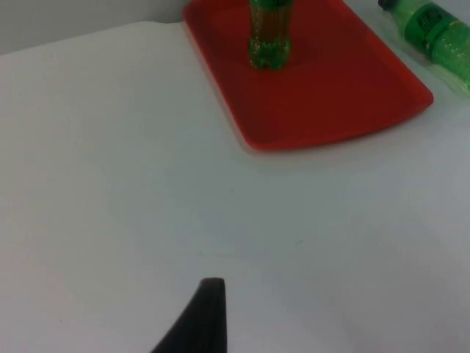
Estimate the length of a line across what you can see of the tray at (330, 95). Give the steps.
Real size ~ 27.4 cm
Edges: (212, 75), (414, 75)
Size in the image = 414 - 212 = 202 px
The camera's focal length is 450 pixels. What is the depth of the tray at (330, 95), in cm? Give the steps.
Depth = focal length * real size / size in the image = 450 * 27.4 / 202 = 61.0 cm
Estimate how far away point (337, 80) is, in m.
0.625
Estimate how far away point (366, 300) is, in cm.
42.1
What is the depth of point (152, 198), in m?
0.497
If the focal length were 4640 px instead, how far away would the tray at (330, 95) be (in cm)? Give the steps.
Depth = focal length * real size / size in the image = 4640 * 27.4 / 202 = 629.4 cm
